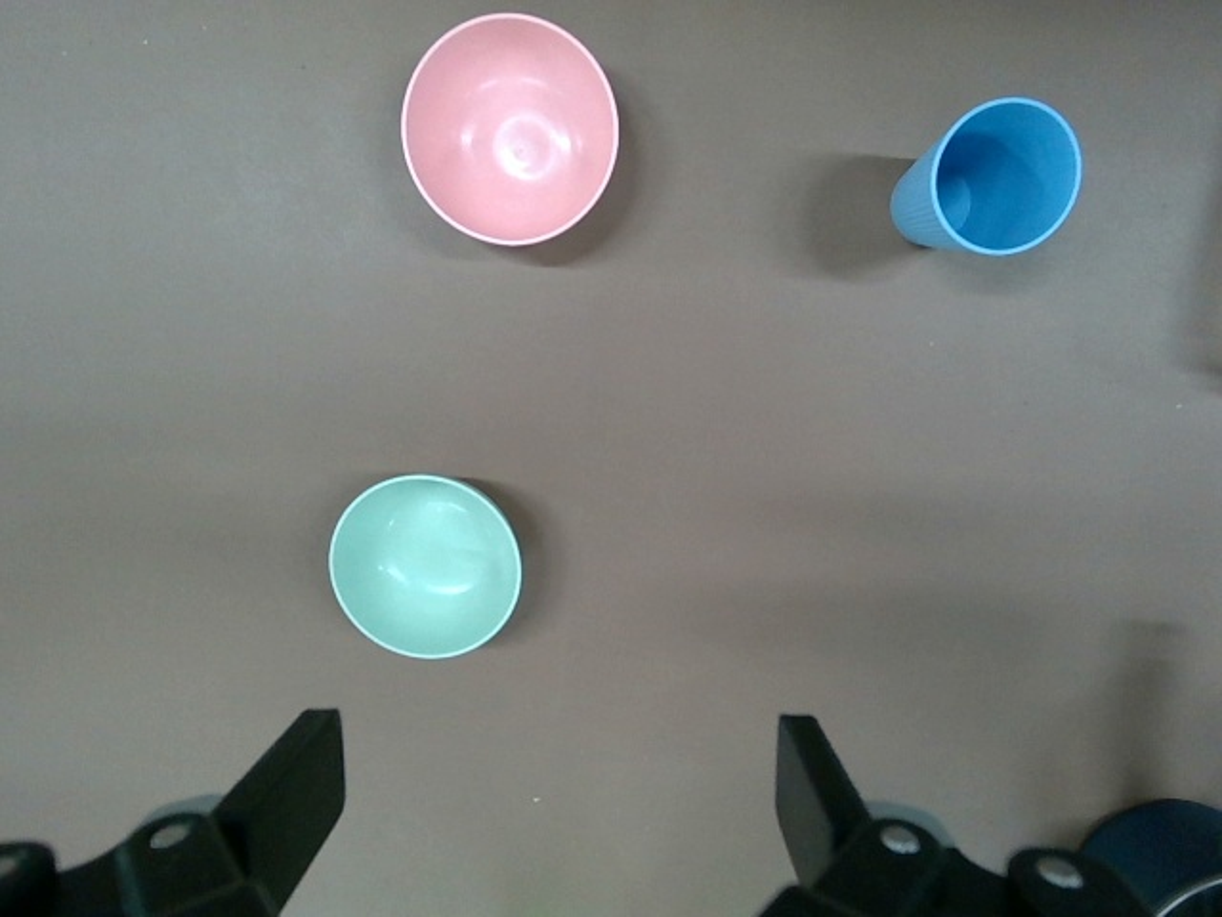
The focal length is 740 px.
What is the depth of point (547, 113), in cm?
48.9
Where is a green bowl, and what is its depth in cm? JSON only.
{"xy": [426, 558], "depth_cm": 56.2}
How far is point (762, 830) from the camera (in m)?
0.608
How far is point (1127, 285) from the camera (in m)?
0.516
